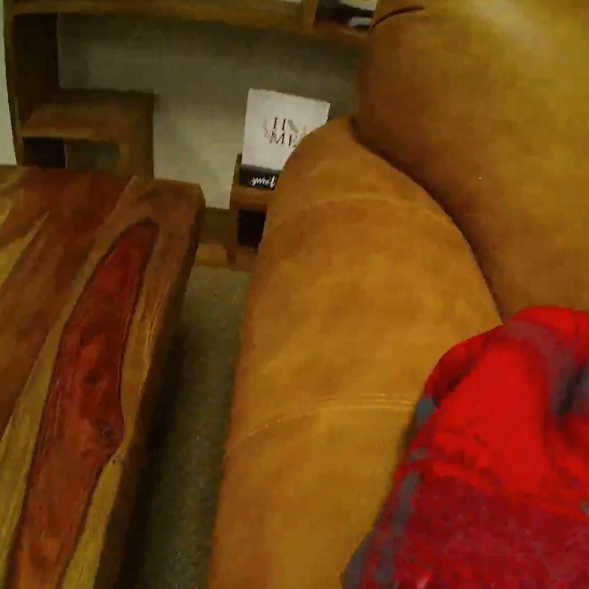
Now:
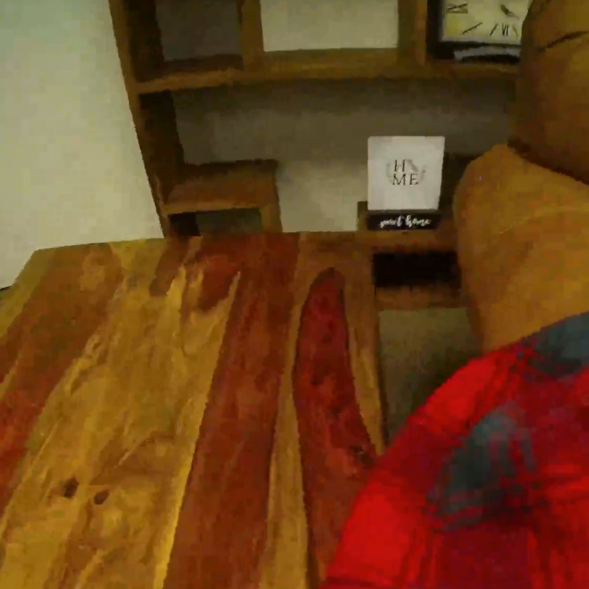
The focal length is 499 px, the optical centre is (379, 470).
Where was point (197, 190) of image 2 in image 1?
[54, 117]
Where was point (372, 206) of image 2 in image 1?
[245, 161]
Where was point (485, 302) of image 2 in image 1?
[257, 283]
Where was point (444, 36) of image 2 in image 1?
out of view
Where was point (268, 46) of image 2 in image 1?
out of view
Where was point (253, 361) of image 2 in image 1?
[24, 311]
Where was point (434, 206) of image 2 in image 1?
hidden
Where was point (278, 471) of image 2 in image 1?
[10, 438]
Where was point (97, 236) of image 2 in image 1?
out of view
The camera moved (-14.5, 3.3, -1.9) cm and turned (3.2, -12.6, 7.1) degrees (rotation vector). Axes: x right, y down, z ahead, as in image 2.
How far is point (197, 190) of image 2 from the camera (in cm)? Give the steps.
Match in image 1: (54, 117)
Lens distortion: too large to triangulate
Estimated depth ≈ 126.8 cm
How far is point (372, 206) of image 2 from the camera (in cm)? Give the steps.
Match in image 1: (245, 161)
Lens distortion: too large to triangulate
Estimated depth ≈ 138.6 cm
